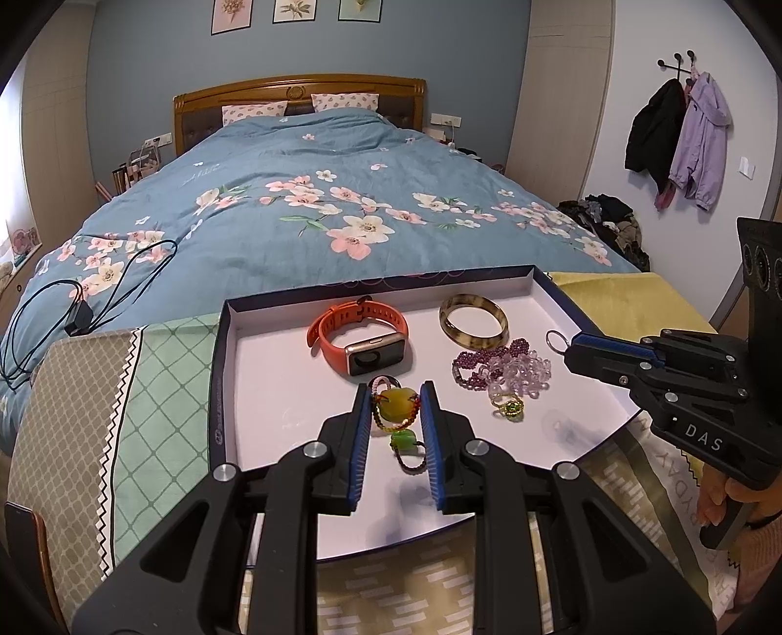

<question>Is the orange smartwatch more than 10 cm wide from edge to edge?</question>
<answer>no</answer>
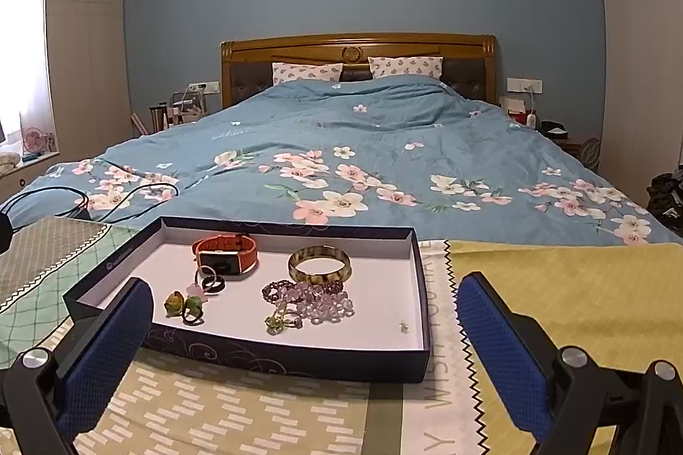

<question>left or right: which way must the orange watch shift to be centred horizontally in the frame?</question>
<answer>right</answer>
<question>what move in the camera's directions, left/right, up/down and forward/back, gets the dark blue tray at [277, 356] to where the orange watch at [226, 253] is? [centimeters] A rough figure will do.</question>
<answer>left 6, up 4 and forward 13</answer>
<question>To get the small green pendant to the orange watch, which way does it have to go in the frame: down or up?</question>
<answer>up</answer>
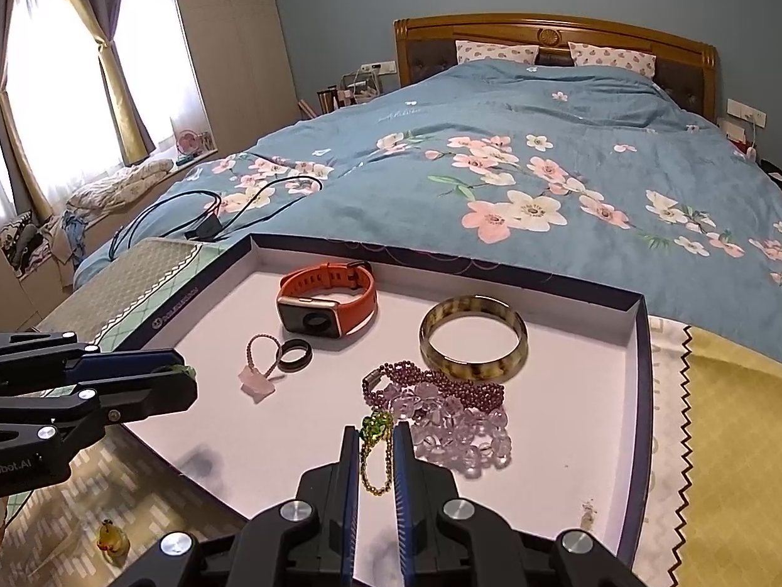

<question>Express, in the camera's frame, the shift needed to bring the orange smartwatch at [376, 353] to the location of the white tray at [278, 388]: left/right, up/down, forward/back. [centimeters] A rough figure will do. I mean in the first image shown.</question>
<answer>left 7, down 2 and back 1</answer>
